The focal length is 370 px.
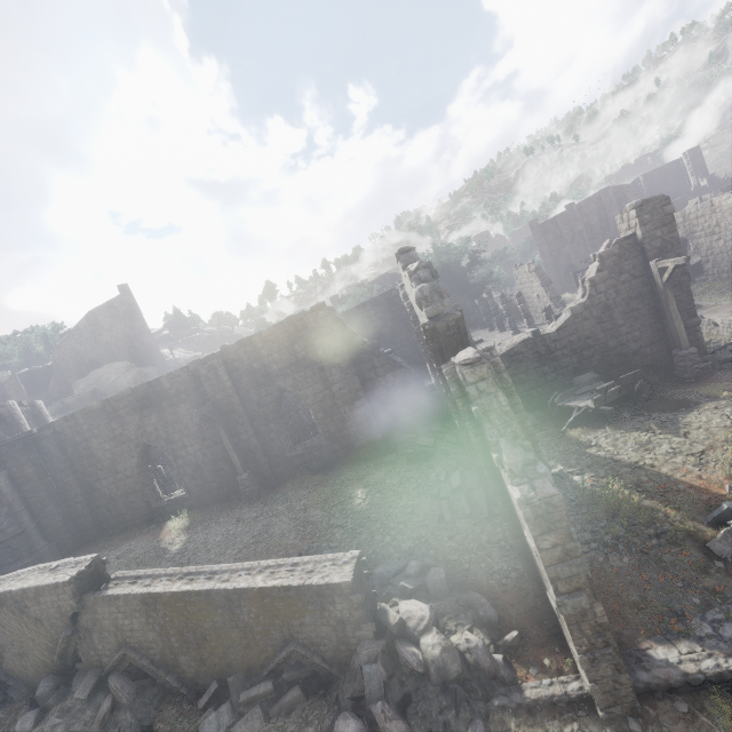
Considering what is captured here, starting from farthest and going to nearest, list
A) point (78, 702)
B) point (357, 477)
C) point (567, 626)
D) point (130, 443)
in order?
point (130, 443)
point (357, 477)
point (78, 702)
point (567, 626)

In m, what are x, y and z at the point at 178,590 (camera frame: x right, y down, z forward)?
(-3.93, 4.72, 7.69)

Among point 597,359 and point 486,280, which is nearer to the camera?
point 597,359

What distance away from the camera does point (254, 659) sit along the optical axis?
7652 millimetres

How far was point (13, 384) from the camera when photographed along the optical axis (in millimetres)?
42062

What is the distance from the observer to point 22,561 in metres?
16.3

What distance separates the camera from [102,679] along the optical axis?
8367mm

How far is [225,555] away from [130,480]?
360 inches

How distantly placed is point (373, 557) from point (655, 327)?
14.9 m

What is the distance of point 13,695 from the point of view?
29.8ft

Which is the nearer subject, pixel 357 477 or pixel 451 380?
pixel 451 380

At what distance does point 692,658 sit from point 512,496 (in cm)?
400

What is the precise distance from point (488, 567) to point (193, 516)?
13.8 meters

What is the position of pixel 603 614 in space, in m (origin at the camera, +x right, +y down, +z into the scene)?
(3.52, 3.69, 5.43)

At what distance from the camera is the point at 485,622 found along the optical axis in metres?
7.30

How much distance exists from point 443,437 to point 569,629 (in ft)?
32.7

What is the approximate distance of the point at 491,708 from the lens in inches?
245

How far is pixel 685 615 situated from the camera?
21.2 feet

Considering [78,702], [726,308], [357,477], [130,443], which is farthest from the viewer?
[726,308]

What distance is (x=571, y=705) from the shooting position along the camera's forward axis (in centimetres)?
596

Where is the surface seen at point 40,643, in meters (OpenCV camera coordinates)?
(-7.68, 6.55, 8.64)

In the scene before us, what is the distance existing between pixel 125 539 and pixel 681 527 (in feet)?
68.0

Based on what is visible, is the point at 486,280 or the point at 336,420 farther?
the point at 486,280
